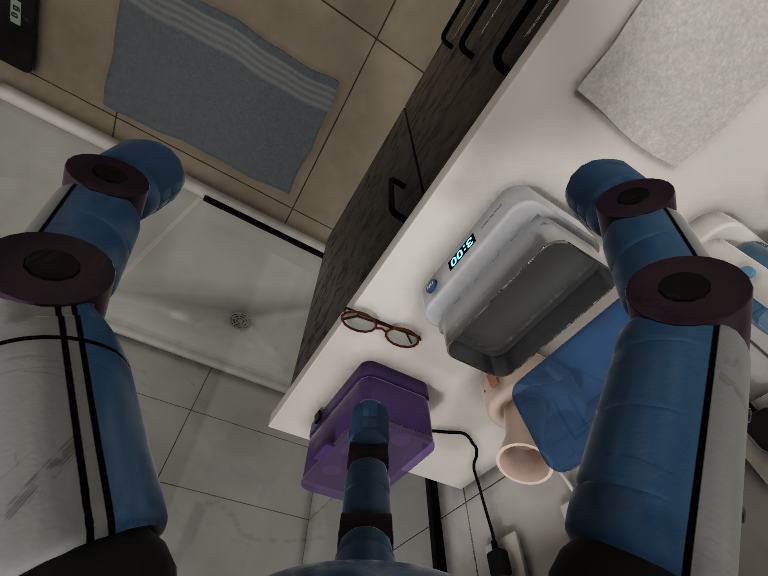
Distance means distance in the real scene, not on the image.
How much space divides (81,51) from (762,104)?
1.515m

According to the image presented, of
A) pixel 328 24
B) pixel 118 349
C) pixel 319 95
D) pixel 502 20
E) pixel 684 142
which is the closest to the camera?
pixel 118 349

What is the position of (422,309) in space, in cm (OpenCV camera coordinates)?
(5.6, 3.1, 54.6)

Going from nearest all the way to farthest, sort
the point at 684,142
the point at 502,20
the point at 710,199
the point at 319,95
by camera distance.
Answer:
the point at 684,142, the point at 710,199, the point at 502,20, the point at 319,95

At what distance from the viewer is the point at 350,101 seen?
1159 mm

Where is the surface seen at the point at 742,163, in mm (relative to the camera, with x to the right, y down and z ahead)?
(401, -139, 423)

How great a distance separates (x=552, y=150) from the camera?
1.360 ft

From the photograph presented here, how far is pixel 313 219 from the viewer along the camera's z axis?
54.76 inches

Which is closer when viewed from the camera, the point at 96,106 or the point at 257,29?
the point at 257,29

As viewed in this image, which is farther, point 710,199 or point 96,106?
point 96,106

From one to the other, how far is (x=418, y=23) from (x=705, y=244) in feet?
3.121

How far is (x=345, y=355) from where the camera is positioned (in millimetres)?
601

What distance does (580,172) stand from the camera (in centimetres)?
10.9

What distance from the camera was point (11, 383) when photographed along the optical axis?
0.164 ft

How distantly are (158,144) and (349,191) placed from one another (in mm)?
1258

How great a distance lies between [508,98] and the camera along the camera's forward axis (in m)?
0.384

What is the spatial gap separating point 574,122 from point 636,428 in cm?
42.8

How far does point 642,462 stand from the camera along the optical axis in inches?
1.95

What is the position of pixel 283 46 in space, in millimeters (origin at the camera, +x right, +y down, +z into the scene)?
(-286, -687, 1076)

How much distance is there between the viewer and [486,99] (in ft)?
1.602

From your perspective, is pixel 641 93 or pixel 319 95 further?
pixel 319 95

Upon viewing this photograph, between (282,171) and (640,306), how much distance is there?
4.383 ft

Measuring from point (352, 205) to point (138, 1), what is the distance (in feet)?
2.545
